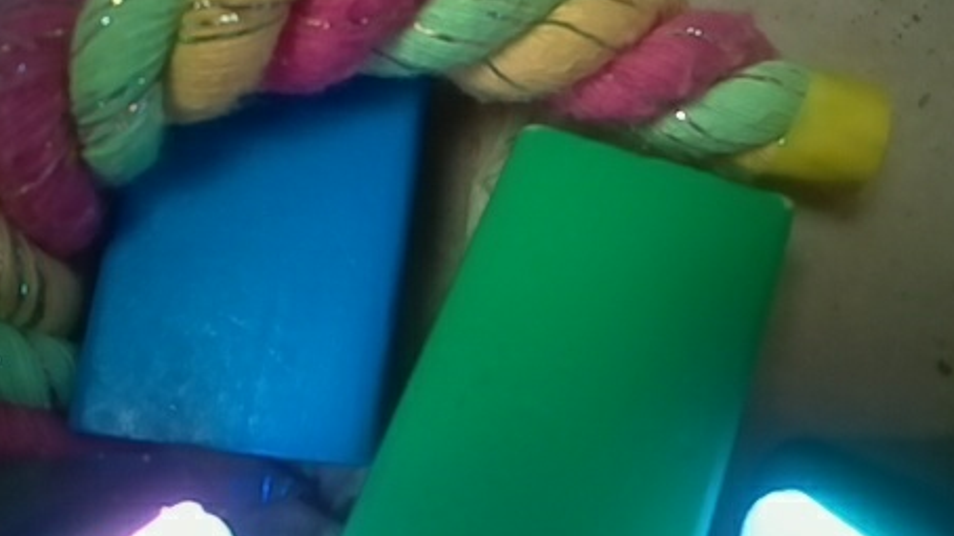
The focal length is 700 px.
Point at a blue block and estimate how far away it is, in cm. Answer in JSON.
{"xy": [242, 307], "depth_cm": 7.4}
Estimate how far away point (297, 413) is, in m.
0.072
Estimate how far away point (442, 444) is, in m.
0.068
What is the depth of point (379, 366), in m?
0.074
